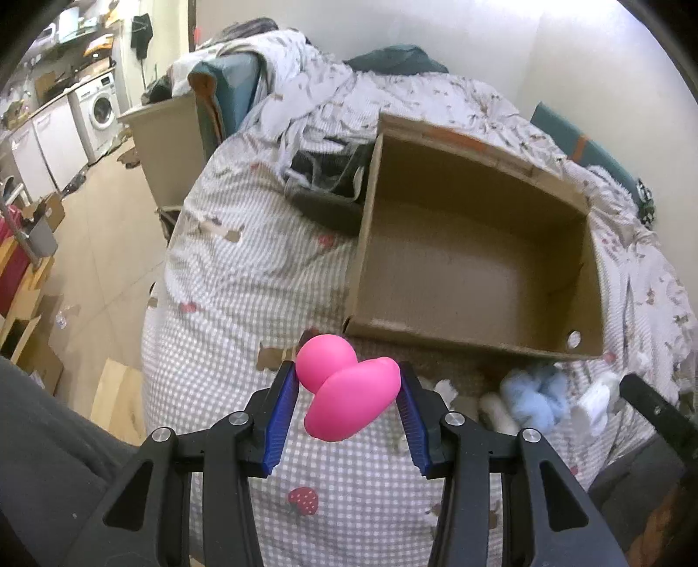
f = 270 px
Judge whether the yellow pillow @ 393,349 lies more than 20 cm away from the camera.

not found

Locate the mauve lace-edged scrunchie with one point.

not visible

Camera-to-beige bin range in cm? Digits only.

60.1

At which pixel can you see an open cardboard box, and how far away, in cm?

471,271, 29.9 cm

